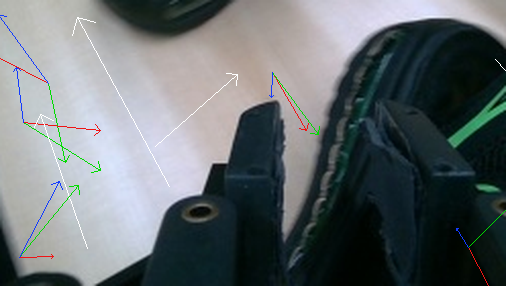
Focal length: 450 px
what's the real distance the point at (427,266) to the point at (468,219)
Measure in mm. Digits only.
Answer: 12
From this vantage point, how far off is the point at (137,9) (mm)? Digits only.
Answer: 199
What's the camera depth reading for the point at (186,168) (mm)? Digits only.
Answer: 190
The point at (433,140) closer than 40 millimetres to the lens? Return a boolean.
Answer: False
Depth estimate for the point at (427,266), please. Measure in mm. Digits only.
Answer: 78
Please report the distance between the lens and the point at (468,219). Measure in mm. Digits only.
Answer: 71
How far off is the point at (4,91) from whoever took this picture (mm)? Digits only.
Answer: 221
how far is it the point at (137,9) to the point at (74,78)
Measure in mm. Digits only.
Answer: 47
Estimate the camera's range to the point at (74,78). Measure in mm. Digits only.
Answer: 216
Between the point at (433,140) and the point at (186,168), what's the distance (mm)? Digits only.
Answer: 124
